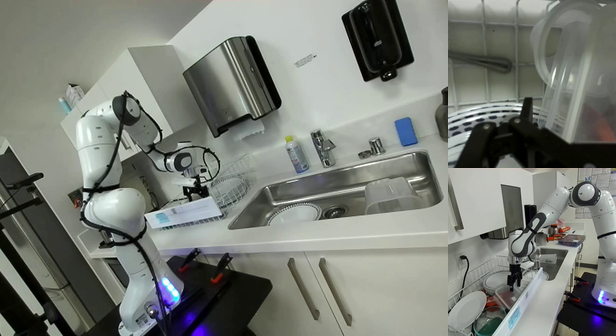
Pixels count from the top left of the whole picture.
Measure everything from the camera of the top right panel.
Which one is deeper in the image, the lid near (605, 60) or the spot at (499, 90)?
Out of the spot at (499, 90) and the lid near (605, 60), the one further from the camera is the spot at (499, 90).

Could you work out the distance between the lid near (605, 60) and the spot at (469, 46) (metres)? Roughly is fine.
distance from the lid near (605, 60) to the spot at (469, 46) is roughly 0.14 m

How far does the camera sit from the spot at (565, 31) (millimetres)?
The spot at (565, 31) is at a depth of 200 mm.

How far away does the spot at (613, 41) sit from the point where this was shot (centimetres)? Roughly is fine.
The spot at (613, 41) lies at roughly 17 cm from the camera.

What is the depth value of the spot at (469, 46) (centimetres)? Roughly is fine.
The spot at (469, 46) has a depth from the camera of 19 cm.

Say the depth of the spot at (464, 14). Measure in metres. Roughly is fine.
From where the picture was taken, the spot at (464, 14) is about 0.18 m away.

